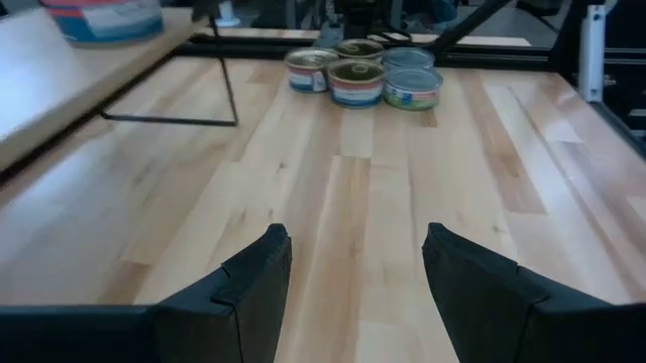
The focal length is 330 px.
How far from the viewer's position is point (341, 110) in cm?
47.9

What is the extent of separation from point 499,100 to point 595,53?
6.47 inches

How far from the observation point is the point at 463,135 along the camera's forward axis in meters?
0.43

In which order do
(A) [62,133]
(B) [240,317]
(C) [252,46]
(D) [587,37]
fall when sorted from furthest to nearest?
(C) [252,46]
(D) [587,37]
(A) [62,133]
(B) [240,317]

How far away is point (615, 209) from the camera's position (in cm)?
32.2

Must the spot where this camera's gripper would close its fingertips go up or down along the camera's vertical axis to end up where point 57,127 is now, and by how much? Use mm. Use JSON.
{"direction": "up", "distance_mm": 52}

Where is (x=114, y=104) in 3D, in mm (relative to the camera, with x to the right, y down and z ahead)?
(-327, -125, 501)

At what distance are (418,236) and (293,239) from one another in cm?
11.4

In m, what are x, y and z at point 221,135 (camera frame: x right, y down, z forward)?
(-0.138, -0.065, 0.430)

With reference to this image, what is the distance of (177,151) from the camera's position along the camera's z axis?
405 mm

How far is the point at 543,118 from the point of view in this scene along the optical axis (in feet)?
1.50

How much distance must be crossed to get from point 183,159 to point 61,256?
155mm

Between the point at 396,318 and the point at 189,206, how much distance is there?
22.5 centimetres

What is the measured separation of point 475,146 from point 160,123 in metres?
0.42

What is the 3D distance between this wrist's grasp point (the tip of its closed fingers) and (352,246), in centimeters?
18.6

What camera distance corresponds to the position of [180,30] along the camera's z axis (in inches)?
11.84

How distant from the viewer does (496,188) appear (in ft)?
1.14

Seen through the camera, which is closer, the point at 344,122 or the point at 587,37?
the point at 344,122

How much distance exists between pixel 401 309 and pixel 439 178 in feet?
0.55

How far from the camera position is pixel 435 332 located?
0.23m

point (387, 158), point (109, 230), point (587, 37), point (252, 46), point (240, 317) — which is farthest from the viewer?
point (252, 46)

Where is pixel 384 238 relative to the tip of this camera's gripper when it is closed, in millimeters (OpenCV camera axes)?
(43, 30, 188)

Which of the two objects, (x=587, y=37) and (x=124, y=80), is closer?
(x=124, y=80)

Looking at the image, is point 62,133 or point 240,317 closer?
point 240,317

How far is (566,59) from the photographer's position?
55.5 centimetres

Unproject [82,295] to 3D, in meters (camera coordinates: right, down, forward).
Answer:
(-0.194, 0.088, 0.257)

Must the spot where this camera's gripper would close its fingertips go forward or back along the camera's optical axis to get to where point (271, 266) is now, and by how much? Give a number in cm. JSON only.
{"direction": "back", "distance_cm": 3.0}
